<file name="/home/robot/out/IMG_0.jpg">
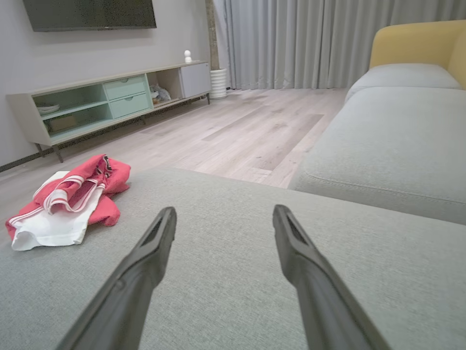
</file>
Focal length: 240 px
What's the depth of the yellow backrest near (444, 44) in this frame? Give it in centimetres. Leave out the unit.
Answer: 208
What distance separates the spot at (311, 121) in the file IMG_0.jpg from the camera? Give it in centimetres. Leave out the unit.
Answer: 213
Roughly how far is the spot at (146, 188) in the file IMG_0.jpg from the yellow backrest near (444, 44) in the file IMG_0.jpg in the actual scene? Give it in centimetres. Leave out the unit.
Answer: 275
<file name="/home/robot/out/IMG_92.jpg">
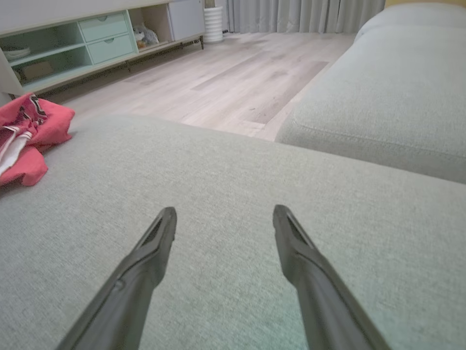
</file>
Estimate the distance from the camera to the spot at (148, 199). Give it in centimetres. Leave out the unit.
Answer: 24
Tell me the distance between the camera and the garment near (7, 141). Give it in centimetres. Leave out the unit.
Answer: 30
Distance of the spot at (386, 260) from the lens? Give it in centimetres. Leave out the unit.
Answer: 17
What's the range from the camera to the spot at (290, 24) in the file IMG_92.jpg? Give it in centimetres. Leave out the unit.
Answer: 334
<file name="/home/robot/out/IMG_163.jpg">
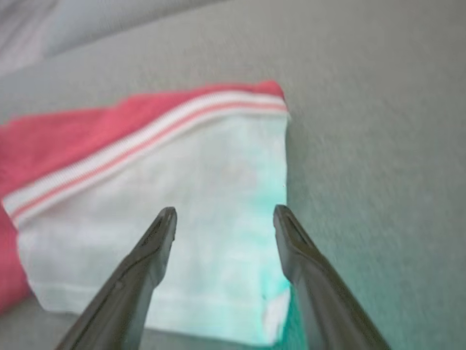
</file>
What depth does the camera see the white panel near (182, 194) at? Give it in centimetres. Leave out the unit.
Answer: 13
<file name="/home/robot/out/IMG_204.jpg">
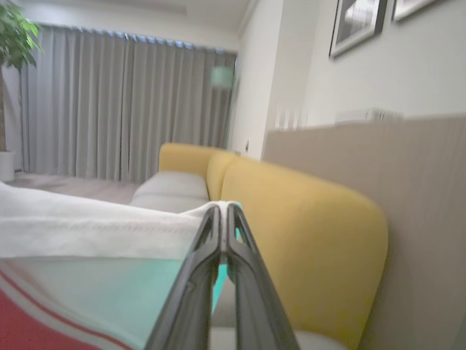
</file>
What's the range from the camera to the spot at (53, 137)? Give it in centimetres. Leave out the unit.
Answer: 342
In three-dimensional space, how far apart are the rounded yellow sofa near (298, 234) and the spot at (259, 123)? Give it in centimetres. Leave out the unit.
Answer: 158
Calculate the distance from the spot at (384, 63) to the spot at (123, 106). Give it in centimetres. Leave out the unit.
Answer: 335
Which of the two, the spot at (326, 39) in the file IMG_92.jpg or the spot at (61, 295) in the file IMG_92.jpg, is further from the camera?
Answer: spot at (326, 39) in the file IMG_92.jpg
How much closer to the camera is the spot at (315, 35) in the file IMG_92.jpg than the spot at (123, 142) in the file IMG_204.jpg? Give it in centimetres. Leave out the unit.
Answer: 54
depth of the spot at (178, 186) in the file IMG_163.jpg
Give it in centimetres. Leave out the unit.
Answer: 13
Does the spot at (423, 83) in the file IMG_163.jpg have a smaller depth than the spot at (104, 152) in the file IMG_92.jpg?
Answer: Yep.
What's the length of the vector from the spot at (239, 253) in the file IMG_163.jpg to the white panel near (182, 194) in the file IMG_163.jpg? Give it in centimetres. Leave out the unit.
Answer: 4
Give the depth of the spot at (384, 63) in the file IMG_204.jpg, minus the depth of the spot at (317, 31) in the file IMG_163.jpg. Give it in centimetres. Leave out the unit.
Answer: 89
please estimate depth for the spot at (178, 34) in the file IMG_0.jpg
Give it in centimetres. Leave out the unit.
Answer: 303
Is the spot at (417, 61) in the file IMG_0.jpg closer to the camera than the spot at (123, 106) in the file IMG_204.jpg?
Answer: Yep.
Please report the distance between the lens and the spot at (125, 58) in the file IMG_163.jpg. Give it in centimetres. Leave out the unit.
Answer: 26
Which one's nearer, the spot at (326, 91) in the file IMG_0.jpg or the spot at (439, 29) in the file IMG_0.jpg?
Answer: spot at (439, 29) in the file IMG_0.jpg
